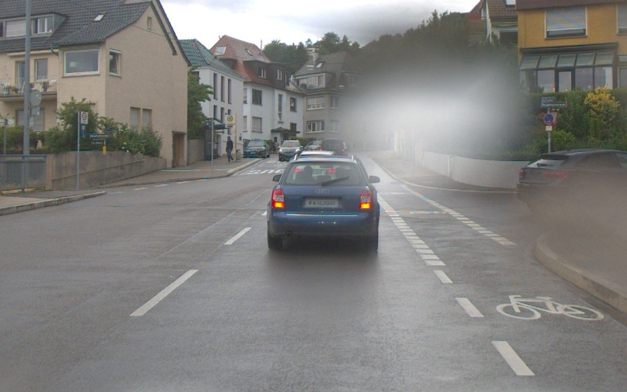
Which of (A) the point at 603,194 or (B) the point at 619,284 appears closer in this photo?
(B) the point at 619,284

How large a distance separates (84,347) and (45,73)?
52146 millimetres

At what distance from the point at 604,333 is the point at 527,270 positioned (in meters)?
3.90

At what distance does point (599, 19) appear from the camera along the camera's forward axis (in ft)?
127

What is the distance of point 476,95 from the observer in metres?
36.2

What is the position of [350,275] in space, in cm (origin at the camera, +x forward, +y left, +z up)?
(1053, -47, -94)

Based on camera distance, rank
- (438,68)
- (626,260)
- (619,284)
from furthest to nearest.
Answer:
(438,68) → (626,260) → (619,284)

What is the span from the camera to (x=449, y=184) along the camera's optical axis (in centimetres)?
3592

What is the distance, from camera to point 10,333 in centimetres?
726

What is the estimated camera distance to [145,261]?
39.0ft

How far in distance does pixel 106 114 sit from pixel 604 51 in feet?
88.4

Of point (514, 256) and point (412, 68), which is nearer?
point (514, 256)

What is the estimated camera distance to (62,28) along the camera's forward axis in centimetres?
5220

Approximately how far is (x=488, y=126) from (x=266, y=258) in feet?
83.9

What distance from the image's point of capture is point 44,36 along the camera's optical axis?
52396 mm

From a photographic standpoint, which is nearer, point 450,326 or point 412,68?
point 450,326

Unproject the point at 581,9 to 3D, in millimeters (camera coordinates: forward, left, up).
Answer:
(39051, -12779, 8484)

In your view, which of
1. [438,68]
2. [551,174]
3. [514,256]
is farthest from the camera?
[438,68]

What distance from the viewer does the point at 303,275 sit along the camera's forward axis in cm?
1057

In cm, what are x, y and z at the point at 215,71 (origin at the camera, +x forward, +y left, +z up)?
(7781, 918, 1111)

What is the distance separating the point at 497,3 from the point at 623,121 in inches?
979

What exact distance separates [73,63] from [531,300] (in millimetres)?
44912

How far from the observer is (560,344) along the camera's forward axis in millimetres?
6835
